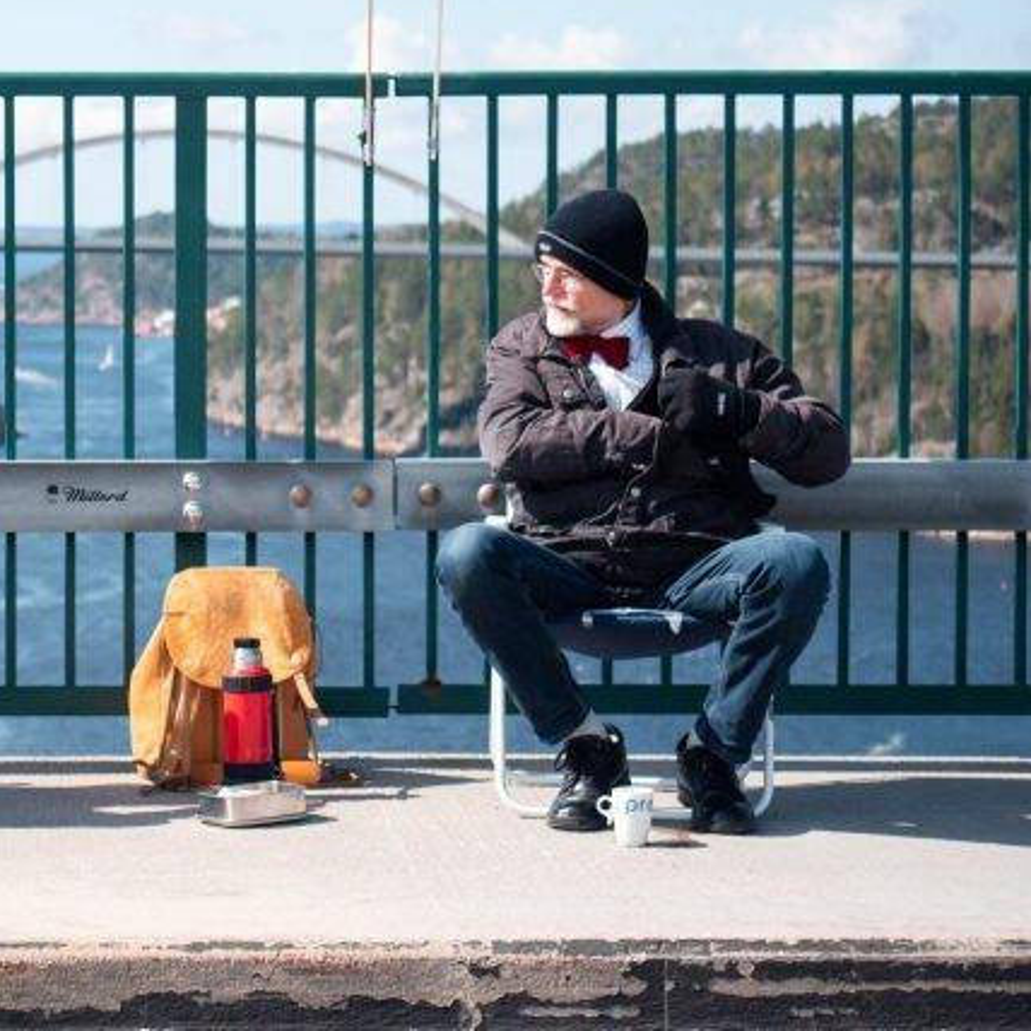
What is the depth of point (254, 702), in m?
5.512
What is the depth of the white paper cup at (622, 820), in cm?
509.4
